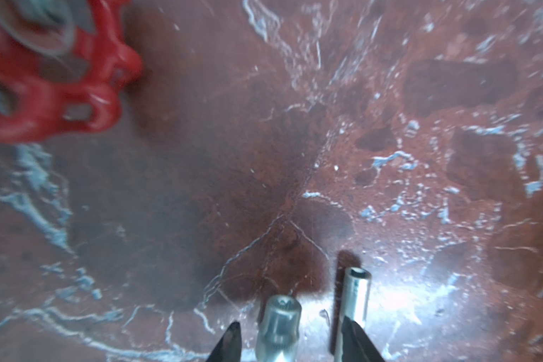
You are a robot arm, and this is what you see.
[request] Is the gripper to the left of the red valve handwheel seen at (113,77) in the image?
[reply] No.
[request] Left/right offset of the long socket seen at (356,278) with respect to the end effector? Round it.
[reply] Right 3 centimetres.
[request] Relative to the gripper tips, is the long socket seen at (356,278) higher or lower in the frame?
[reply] Higher.
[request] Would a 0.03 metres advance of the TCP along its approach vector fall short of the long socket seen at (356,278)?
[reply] No.
